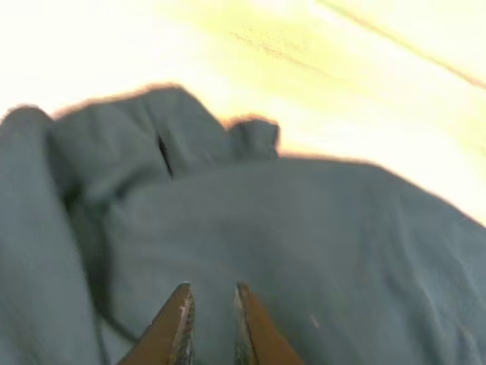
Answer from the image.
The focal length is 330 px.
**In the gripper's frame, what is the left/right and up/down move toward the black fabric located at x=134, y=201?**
Left by 0.059 meters, down by 0.044 meters

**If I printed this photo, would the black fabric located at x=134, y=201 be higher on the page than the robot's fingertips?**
Yes

